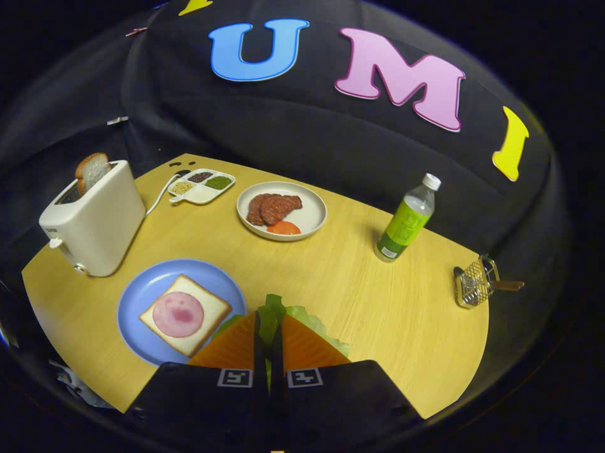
> depth of the spot at pixel 176,338
a) 19.2 cm
b) 52.1 cm
c) 85.8 cm
d) 31.7 cm
a)
> Tell me the distance from the camera to the spot at pixel 208,217.
a) 81.8 cm
b) 42.5 cm
b)
> i need the depth for the spot at pixel 106,291
a) 40.9 cm
b) 21.9 cm
c) 76.4 cm
d) 11.7 cm
b)
> depth of the spot at pixel 249,217
a) 30.2 cm
b) 42.3 cm
b)
> Is the spot at pixel 128,167 at less than 60 cm from the camera?
a) Yes
b) No
a)
> How far does the spot at pixel 217,281 lie from the point of view of this shot?
a) 28.9 cm
b) 63.1 cm
c) 13.2 cm
a)
> From where this photo was taken, how far away is the spot at pixel 321,259?
a) 38.7 cm
b) 130.4 cm
c) 239.4 cm
d) 71.0 cm
a)
